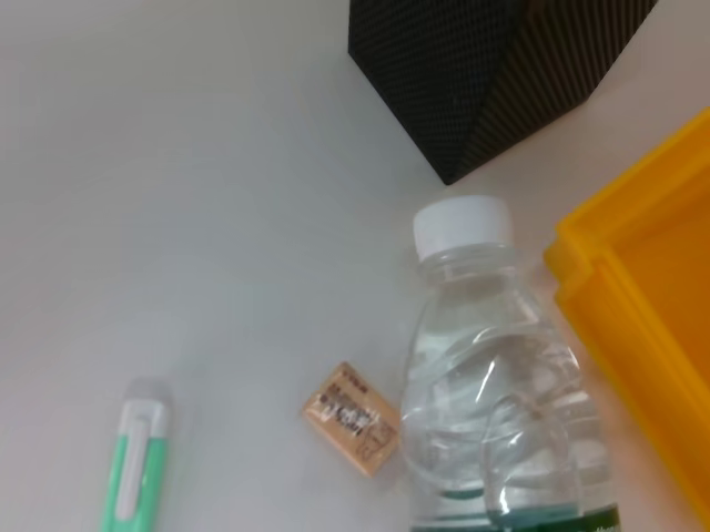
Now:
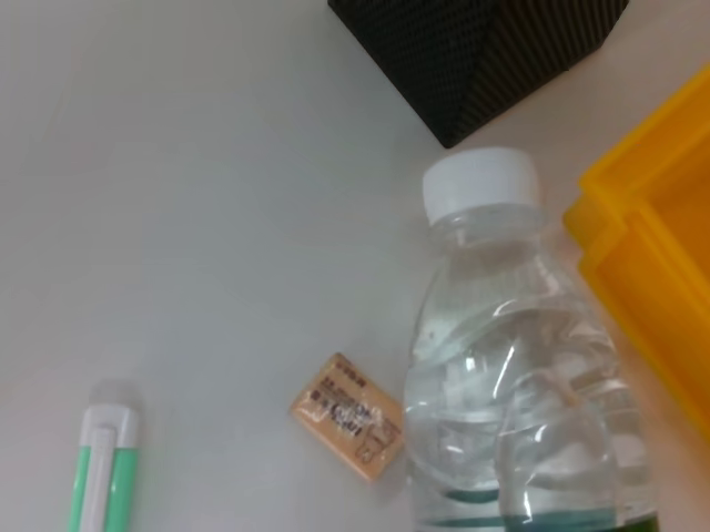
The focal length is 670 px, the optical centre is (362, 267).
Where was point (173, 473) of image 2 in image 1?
[197, 462]
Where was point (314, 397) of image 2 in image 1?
[322, 400]
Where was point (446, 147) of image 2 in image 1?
[446, 184]
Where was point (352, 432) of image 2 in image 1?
[354, 432]
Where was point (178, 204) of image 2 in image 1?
[208, 225]
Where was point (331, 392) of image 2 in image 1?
[337, 397]
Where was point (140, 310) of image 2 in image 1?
[172, 318]
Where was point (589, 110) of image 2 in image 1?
[573, 156]
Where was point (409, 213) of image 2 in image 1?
[411, 241]
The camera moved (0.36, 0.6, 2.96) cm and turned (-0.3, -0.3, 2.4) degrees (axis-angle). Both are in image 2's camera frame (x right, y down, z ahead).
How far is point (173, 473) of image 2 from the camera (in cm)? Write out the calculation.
Same point in image 1: (197, 462)
Lens distortion: small
Corrected for the turn = (197, 462) rotated by (0.3, 0.3, -2.4) degrees = (209, 465)
Disparity in x = 209 - 173 = 36 px
Pixels from centre = 209 - 362 = -153 px
Depth = (focal length * move right - pixels from centre * move ahead) / disparity = (670 * 0.36 - (-153) * 2.96) / 36 = (241.2 - (-452.88)) / 36 = 694.08 / 36 = 19.3 cm
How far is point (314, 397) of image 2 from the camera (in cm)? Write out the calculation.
Same point in image 1: (322, 400)
Lens distortion: small
Corrected for the turn = (322, 400) rotated by (0.3, 0.3, -2.4) degrees = (331, 398)
Disparity in x = 331 - 314 = 17 px
Pixels from centre = 331 - 362 = -31 px
Depth = (focal length * move right - pixels from centre * move ahead) / disparity = (670 * 0.36 - (-31) * 2.96) / 17 = (241.2 - (-91.76)) / 17 = 332.96 / 17 = 19.6 cm
